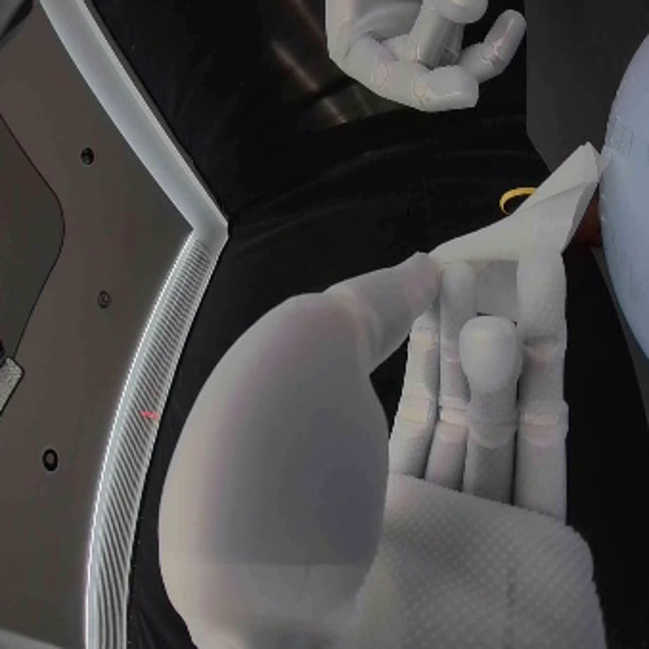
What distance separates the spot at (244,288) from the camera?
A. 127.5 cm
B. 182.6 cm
A. 127.5 cm
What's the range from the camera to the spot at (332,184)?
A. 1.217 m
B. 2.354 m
A. 1.217 m
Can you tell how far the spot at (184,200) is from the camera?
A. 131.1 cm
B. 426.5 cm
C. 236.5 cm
A. 131.1 cm
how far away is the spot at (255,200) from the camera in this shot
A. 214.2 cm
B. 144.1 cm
B. 144.1 cm
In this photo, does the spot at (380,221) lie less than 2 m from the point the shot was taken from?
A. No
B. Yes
B. Yes
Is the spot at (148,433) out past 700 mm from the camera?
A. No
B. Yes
B. Yes
